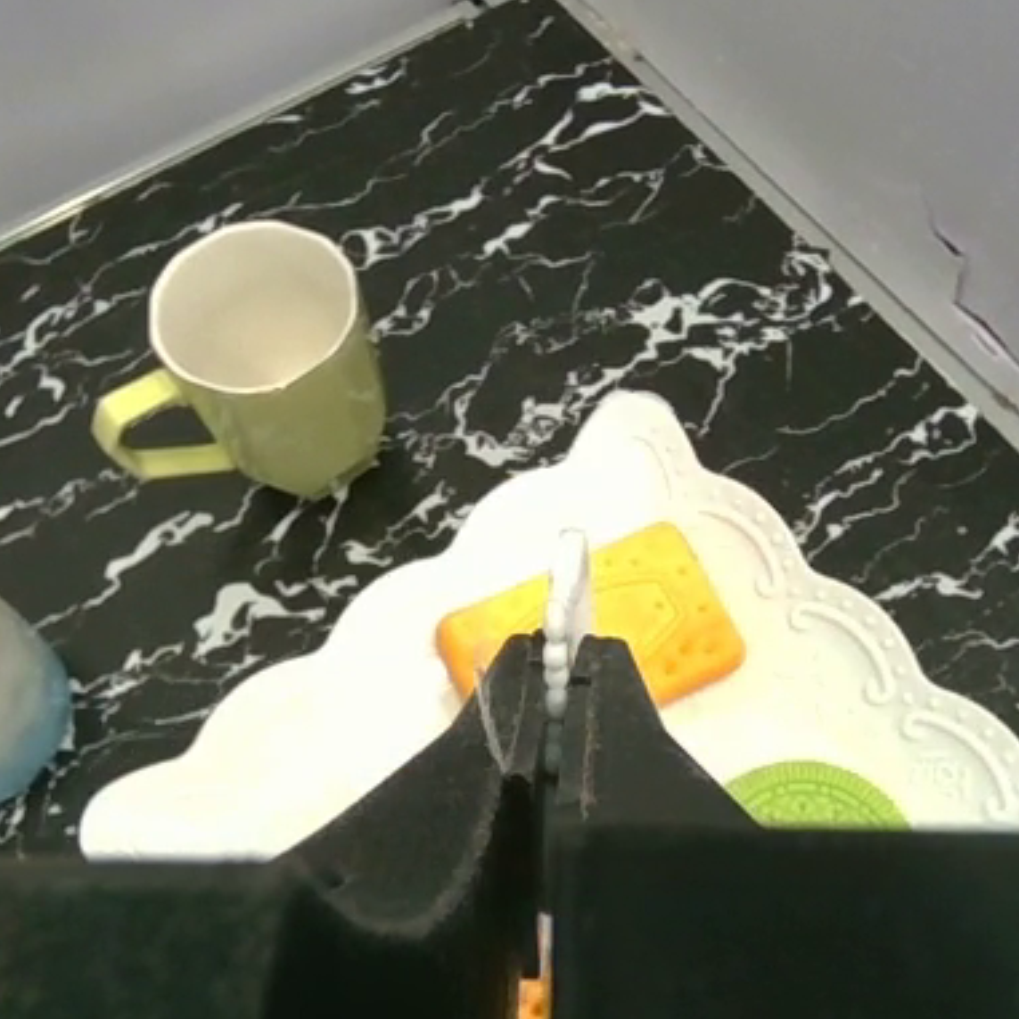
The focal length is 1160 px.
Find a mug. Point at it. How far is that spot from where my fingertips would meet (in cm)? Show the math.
Where the fingertips would meet: at (564, 660), depth: about 14.9 cm
Mug: at (250, 324), depth: about 49.1 cm
Ahead = object depth - fingertip depth = 49.1 - 14.9 = 34.2 cm
Right of the fingertips: about -15.1 cm
Down from the fingertips: about -10.1 cm
Total distance = sqrt(ahead^2 + right^2 + down^2) = sqrt(34.2^2 + (-15.1)^2 + (-10.1)^2) = 38.7 cm
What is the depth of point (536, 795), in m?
0.09
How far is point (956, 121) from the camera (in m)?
0.53
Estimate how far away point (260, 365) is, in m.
0.50
